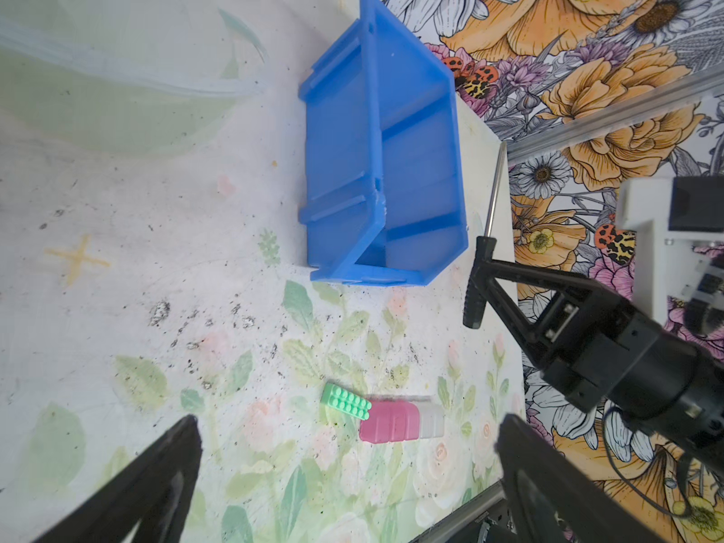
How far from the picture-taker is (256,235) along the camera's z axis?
0.284 meters

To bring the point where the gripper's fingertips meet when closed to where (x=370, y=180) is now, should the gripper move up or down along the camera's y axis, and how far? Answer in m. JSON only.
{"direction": "up", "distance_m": 0.117}

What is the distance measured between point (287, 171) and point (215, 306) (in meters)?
0.148

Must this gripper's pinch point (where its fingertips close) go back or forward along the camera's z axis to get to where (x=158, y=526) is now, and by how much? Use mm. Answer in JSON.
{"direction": "back", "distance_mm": 18}

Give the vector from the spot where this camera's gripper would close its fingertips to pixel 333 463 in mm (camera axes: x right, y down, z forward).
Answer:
(-26, 137, 224)

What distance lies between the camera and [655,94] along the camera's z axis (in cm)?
64.2

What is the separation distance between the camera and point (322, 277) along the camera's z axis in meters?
0.281

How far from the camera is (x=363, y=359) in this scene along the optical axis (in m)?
0.365

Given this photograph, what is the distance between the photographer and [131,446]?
20.5cm

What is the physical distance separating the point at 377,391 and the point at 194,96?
1.130 feet

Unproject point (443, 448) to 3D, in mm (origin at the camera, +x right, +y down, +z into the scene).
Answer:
(119, 242, 460)

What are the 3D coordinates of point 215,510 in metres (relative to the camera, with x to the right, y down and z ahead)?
(-0.114, 0.173, 0.238)

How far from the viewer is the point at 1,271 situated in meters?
0.170

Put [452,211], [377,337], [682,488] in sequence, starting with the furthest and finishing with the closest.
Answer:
[682,488], [377,337], [452,211]

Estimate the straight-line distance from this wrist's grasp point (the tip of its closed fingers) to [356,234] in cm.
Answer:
18.2

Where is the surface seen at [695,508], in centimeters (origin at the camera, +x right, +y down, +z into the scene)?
(58.5, 38.8, 57.0)

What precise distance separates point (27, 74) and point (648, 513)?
40.23 inches

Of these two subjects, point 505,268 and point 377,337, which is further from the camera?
point 377,337

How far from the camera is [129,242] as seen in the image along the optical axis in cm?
21.5

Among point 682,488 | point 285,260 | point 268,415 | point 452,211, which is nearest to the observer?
point 268,415

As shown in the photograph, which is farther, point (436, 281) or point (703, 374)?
point (436, 281)

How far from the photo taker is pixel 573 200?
750 millimetres

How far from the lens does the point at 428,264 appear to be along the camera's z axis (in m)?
0.365

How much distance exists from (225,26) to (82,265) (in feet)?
0.791

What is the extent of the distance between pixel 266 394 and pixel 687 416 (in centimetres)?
29.1

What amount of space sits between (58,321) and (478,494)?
0.593 meters

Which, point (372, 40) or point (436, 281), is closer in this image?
point (372, 40)
